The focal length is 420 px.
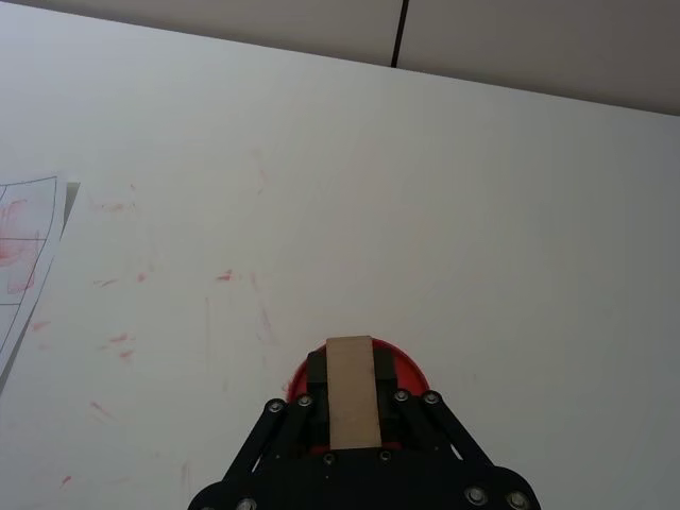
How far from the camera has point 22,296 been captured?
0.693ft

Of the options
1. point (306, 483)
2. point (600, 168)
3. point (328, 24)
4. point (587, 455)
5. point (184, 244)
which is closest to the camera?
point (306, 483)

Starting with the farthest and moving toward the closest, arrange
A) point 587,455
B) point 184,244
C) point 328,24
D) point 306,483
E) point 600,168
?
1. point 328,24
2. point 600,168
3. point 184,244
4. point 587,455
5. point 306,483

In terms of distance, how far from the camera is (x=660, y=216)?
0.901ft

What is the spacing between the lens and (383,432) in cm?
14.2

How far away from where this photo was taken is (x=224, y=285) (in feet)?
0.739

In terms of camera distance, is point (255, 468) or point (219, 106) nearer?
point (255, 468)

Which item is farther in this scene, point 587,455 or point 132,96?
point 132,96

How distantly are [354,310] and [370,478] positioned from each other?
0.123m

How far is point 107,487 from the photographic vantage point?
0.555ft

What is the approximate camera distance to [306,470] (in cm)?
10.7

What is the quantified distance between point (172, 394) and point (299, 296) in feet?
0.253

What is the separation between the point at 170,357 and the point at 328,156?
0.527 ft

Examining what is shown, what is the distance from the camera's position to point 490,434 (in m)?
0.191

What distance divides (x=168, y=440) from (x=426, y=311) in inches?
5.46

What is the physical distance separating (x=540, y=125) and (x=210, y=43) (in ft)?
0.865

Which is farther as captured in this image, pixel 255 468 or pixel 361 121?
pixel 361 121

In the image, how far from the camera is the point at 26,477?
6.64 inches

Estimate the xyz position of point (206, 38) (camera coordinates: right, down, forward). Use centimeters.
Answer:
(-10.6, -17.5, 33.6)

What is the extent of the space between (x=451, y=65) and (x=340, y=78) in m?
0.089

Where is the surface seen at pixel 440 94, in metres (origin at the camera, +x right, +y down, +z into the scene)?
(0.078, -0.123, 0.318)

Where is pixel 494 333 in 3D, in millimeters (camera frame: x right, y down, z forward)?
(83, 41, 221)

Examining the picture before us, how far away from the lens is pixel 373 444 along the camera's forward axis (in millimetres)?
135
